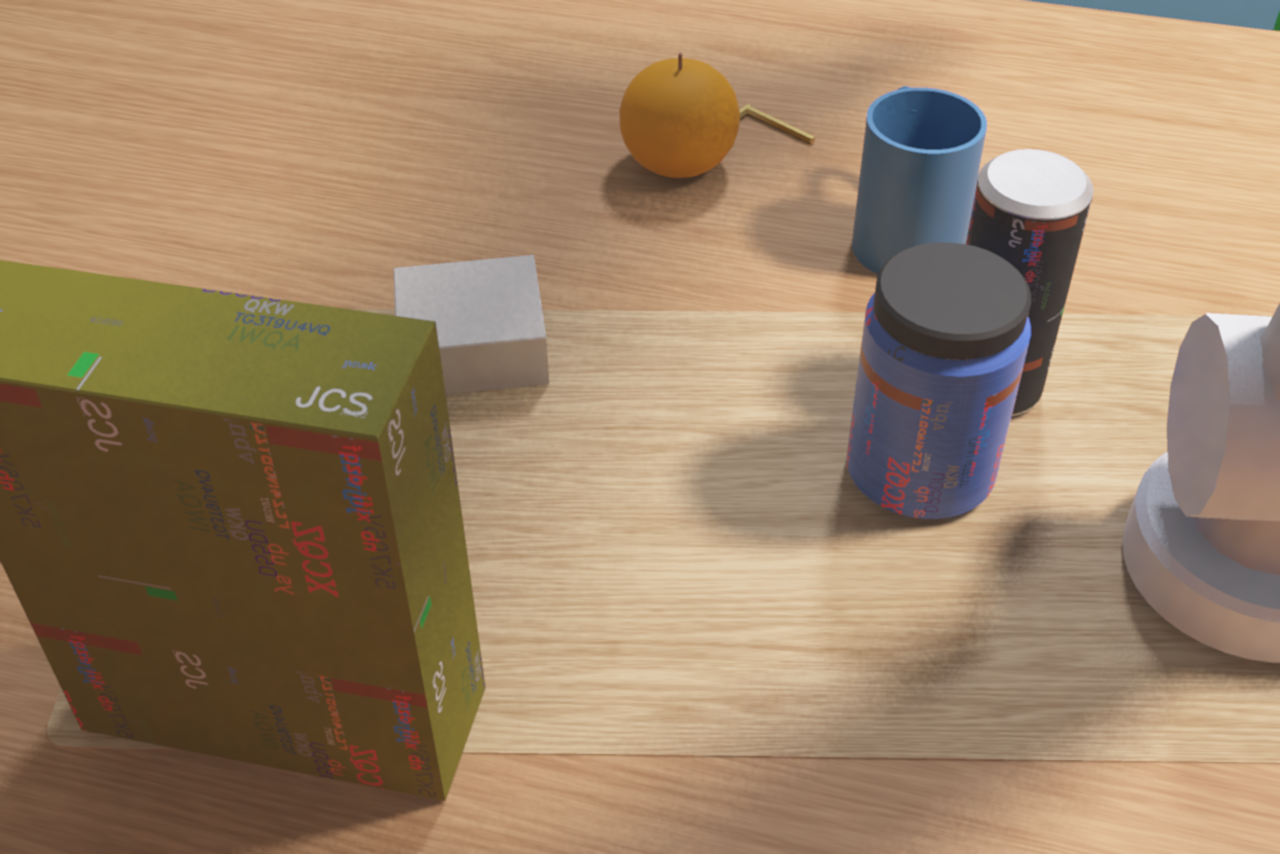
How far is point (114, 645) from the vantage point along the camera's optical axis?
57.6 centimetres

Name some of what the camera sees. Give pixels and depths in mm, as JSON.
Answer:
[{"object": "box", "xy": [239, 524], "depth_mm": 503}, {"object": "mug", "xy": [914, 179], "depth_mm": 796}]

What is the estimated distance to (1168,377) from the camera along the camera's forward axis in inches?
30.87

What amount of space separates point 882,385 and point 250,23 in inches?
24.26

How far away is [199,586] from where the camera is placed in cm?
53.4

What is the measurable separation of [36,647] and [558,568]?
0.24 metres

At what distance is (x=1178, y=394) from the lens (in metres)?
0.65

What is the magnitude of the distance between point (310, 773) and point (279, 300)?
21.7cm

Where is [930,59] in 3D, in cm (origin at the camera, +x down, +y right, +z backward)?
(-25.4, 20.1, -101.7)

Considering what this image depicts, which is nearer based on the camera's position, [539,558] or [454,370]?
[539,558]

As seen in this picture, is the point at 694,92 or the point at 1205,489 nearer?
the point at 1205,489

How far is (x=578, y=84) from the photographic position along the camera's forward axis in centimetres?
99.7

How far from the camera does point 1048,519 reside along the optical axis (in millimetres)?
713

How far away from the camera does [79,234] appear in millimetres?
882

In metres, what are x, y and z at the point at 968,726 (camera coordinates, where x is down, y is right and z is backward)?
(0.128, 0.140, -0.629)

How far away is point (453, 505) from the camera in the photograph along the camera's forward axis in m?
0.55

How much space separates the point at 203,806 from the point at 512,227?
0.41 meters

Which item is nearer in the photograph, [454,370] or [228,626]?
[228,626]
